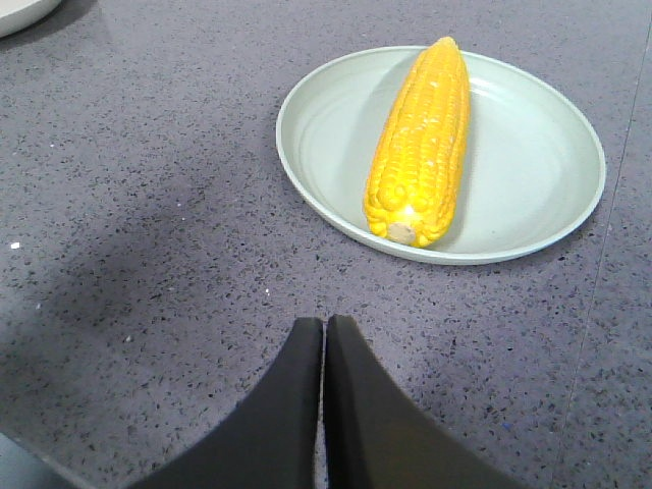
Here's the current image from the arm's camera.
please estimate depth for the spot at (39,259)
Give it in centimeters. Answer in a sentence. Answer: The spot at (39,259) is at a depth of 26.6 cm.
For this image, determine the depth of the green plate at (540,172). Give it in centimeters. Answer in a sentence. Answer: The range from the camera to the green plate at (540,172) is 32.0 cm.
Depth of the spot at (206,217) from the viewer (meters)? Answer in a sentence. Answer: The depth of the spot at (206,217) is 0.291 m.
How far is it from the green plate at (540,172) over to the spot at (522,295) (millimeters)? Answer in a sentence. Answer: The direct distance between the green plate at (540,172) and the spot at (522,295) works out to 97 mm.
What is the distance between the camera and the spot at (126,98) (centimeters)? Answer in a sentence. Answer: The distance from the camera to the spot at (126,98) is 35.9 cm.
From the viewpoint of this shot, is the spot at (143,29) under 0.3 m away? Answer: No
